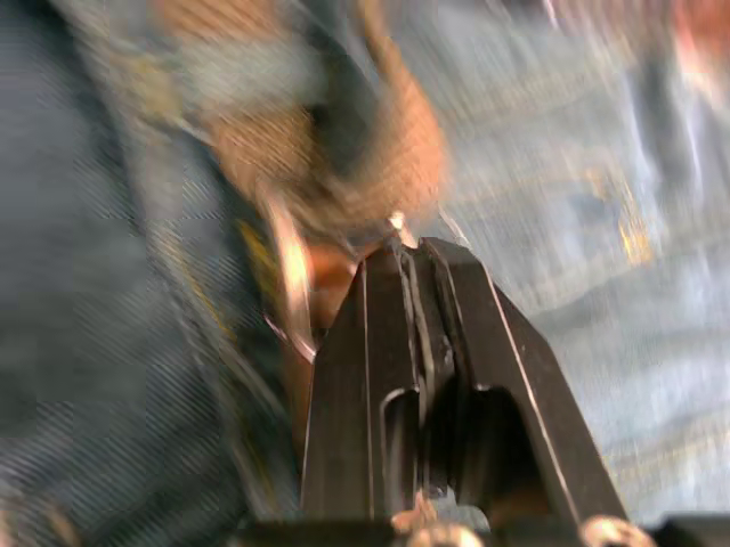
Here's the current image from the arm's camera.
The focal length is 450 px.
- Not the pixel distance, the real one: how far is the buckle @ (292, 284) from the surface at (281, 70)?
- 0.064 m
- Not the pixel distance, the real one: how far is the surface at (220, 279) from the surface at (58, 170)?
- 0.048 m
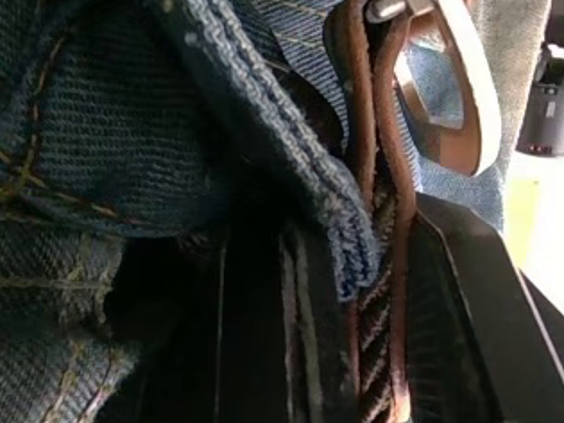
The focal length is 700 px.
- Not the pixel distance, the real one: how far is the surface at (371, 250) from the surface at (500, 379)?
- 0.024 m
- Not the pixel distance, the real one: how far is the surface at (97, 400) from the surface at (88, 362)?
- 0.005 m
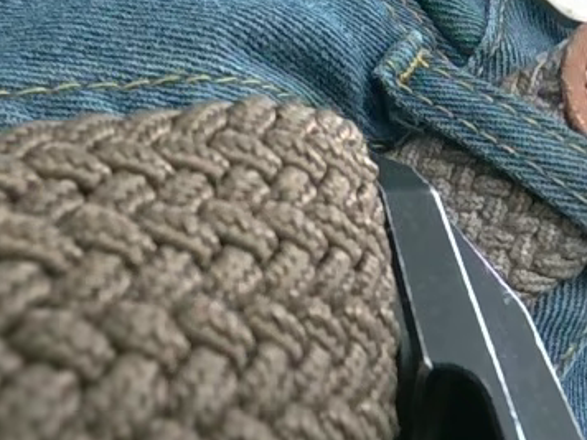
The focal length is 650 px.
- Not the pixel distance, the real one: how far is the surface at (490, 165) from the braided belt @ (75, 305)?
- 0.060 m
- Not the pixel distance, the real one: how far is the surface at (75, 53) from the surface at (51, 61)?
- 0.003 m
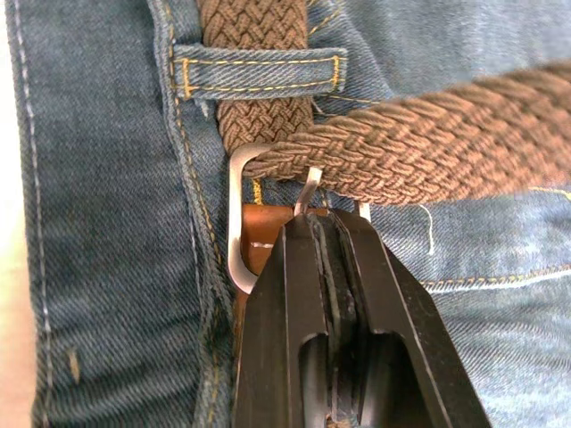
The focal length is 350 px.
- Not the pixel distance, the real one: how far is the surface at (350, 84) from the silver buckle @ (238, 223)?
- 0.063 m
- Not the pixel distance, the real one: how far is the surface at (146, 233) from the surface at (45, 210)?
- 0.025 m
